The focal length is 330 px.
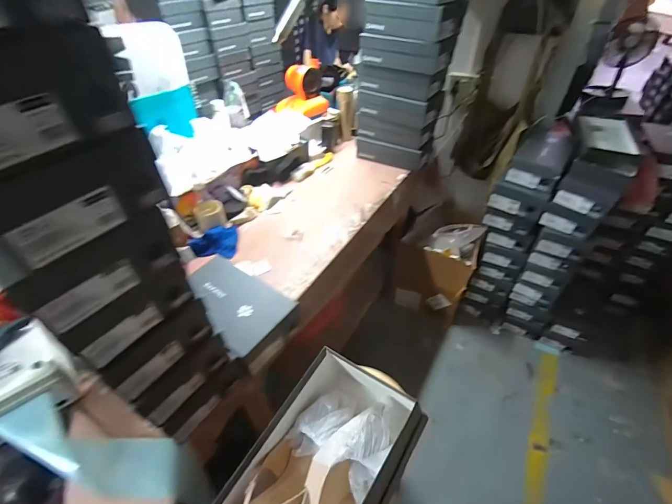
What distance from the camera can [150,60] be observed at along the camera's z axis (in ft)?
3.66

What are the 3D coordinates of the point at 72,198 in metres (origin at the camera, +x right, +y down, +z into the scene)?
(-0.275, -0.055, 0.347)

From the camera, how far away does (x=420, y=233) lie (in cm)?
166.8

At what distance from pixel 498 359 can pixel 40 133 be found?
1.67 metres

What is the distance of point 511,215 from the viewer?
124.8 centimetres

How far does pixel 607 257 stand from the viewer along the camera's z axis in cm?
147.9

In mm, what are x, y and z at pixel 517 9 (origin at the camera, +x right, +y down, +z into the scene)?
(612, -815, 1117)

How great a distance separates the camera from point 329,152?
1496 millimetres

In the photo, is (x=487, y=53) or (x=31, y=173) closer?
(x=31, y=173)

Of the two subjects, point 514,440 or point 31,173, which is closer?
point 31,173

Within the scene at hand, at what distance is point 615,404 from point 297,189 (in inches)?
60.90

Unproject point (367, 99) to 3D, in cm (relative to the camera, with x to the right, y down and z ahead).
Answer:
(12.3, -60.2, 130.7)

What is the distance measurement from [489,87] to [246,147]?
38.71 inches

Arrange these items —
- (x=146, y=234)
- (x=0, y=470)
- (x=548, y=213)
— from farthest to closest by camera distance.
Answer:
(x=548, y=213) → (x=0, y=470) → (x=146, y=234)

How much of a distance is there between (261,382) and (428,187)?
117.3 centimetres

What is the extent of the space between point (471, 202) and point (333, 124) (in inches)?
28.94

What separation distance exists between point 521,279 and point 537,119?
0.64 metres

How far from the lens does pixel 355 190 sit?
1.39 metres

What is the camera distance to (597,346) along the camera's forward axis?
56.97 inches

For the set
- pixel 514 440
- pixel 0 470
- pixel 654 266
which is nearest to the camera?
pixel 0 470

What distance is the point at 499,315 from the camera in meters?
1.60

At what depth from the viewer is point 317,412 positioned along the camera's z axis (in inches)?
19.07

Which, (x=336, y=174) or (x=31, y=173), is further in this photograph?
(x=336, y=174)
